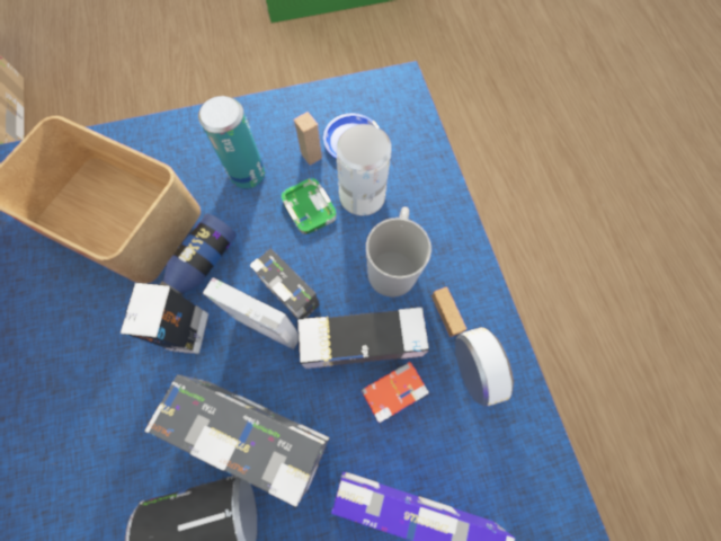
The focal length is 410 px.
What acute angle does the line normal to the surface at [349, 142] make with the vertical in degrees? 0°
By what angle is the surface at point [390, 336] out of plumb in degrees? 90°
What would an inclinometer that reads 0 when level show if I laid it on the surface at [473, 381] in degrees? 90°
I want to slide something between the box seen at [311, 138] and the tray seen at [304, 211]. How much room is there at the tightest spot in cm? 3.0 centimetres
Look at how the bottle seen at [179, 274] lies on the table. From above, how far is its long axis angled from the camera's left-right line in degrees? 60°
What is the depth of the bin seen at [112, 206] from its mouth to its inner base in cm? 8.8 centimetres
